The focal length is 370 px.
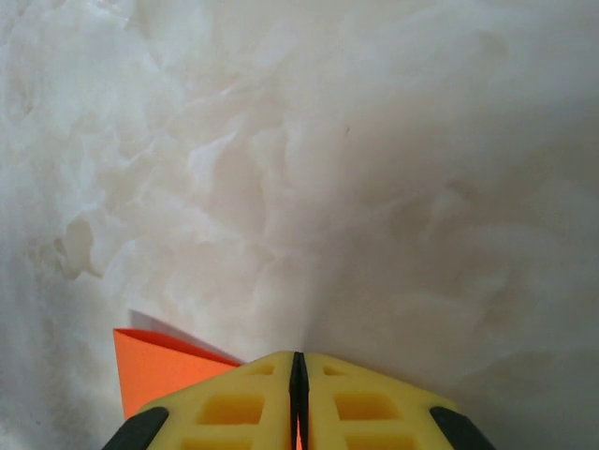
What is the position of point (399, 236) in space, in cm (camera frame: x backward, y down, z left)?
(-7.7, 0.2, -2.1)

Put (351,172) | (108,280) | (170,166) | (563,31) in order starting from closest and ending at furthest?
(563,31) → (351,172) → (170,166) → (108,280)

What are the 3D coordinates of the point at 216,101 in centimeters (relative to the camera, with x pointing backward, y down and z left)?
(-10.4, -3.6, 2.4)

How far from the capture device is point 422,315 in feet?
0.25

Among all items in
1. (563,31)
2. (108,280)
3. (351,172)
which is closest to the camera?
(563,31)

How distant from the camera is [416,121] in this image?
7.3 centimetres

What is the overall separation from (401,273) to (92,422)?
17.5 cm

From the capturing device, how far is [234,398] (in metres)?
0.07

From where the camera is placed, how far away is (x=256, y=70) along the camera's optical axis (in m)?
0.10

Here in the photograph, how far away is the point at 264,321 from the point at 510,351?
0.196ft

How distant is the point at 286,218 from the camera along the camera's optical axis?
0.307ft

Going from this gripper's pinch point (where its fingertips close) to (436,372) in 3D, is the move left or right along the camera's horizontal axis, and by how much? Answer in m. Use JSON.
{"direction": "right", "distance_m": 0.028}

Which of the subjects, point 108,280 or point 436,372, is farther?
point 108,280

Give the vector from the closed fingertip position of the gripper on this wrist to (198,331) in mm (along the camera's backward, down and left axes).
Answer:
(-26, -2, 33)

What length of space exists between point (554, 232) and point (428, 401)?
1.43 inches

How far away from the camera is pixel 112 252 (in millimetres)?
146

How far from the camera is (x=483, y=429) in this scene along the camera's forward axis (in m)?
0.07

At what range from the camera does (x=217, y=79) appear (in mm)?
103

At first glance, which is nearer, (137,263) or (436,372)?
(436,372)

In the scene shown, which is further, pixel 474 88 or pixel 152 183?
pixel 152 183

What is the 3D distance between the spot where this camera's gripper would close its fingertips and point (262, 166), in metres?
0.05

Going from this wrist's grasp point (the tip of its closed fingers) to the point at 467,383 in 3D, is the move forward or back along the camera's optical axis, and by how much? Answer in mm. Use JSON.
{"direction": "back", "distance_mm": 21}

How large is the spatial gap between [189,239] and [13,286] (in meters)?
0.17

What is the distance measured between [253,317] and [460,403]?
0.184ft

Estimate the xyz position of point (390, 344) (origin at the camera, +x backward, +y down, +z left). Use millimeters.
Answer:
(-81, 25, -20)

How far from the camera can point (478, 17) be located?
0.212ft

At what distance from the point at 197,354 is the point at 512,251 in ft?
0.31
